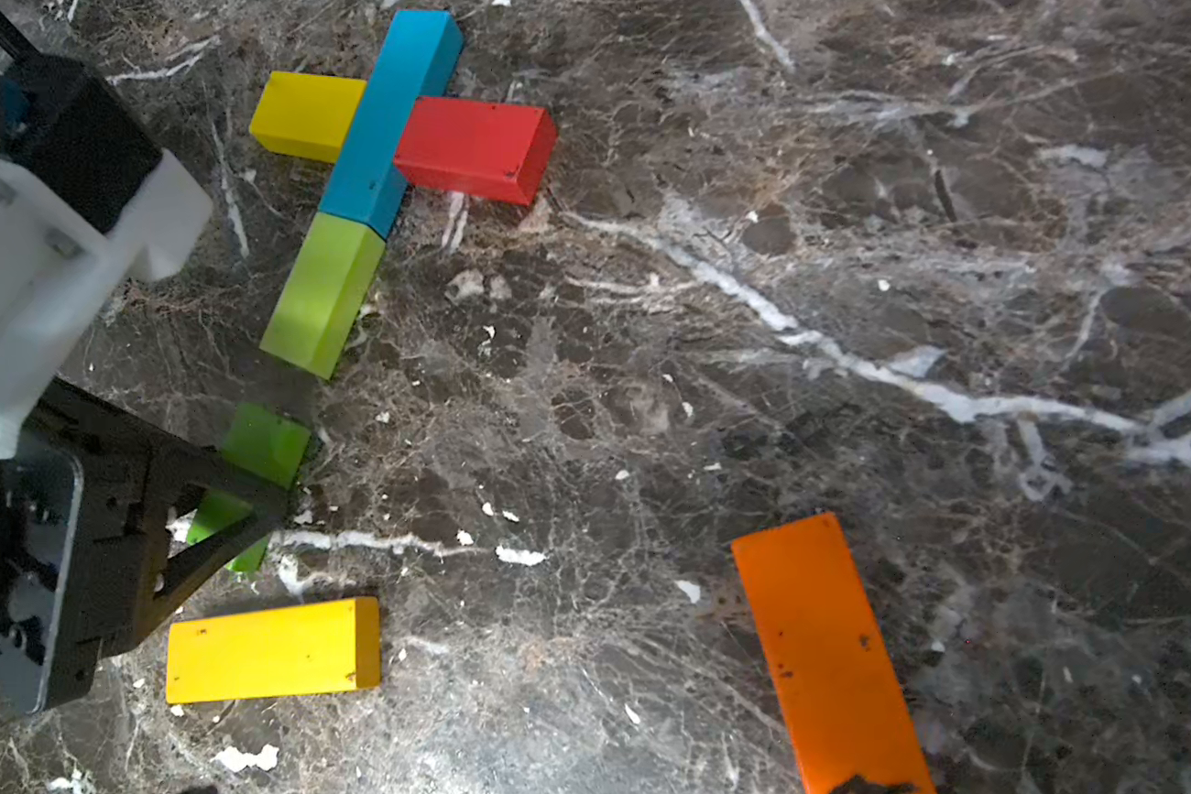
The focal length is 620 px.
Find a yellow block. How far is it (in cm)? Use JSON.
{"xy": [303, 648], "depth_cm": 22.2}
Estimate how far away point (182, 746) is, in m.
0.25
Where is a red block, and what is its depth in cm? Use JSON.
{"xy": [474, 148], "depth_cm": 23.7}
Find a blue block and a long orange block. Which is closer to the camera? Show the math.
Blue block: pixel (419, 57), depth ≈ 25.7 cm
Long orange block: pixel (840, 694), depth ≈ 16.0 cm
Comparison: 16.0 < 25.7
Answer: long orange block
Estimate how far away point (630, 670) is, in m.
0.19
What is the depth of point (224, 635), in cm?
23.7
